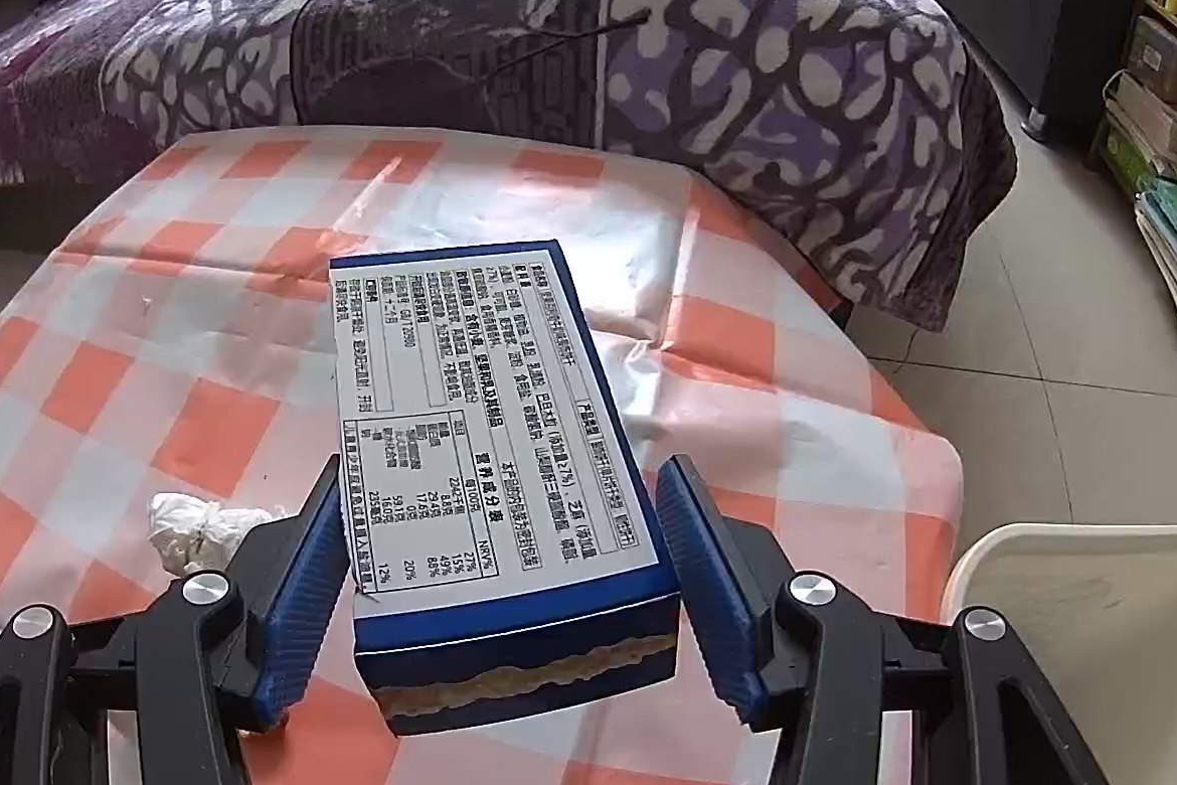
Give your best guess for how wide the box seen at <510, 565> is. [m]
0.054
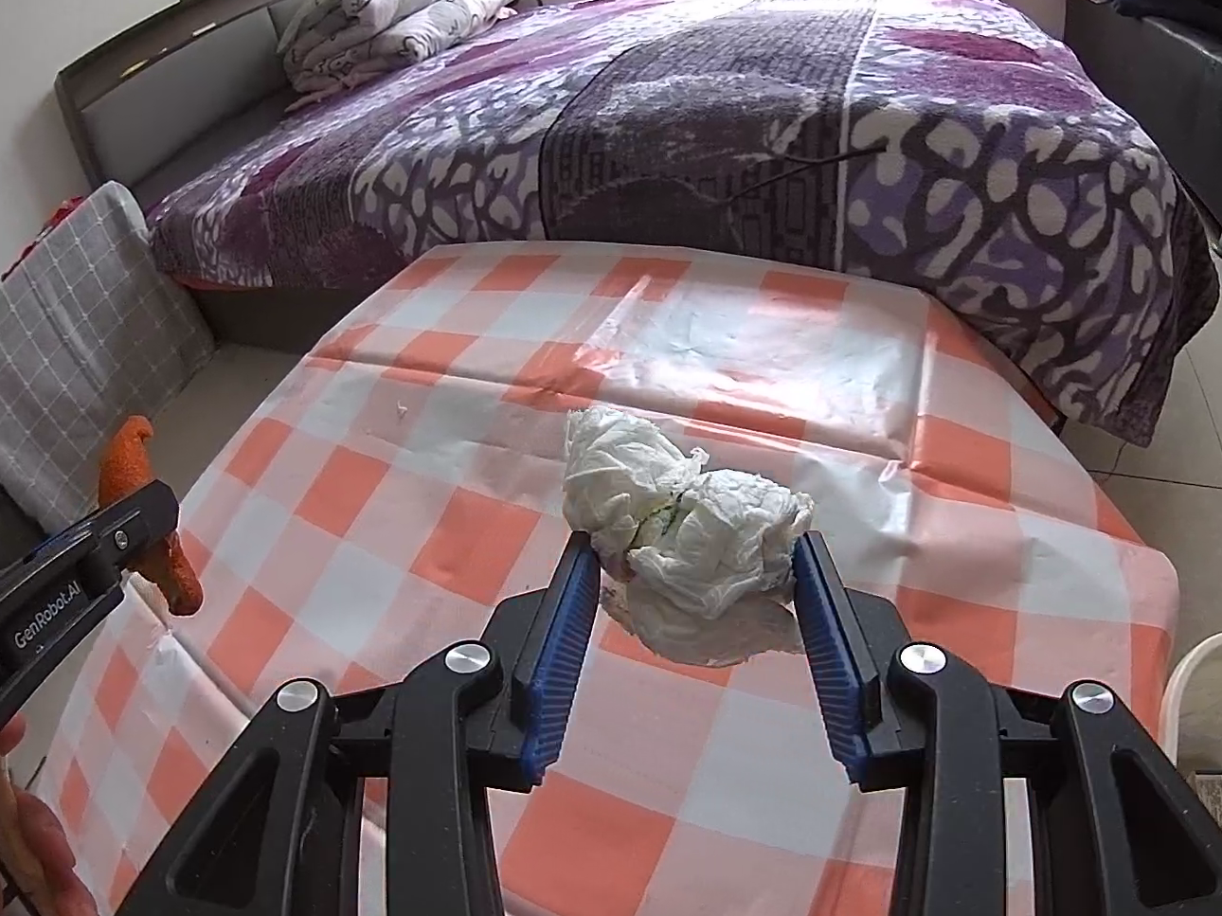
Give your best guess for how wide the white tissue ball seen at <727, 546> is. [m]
0.031
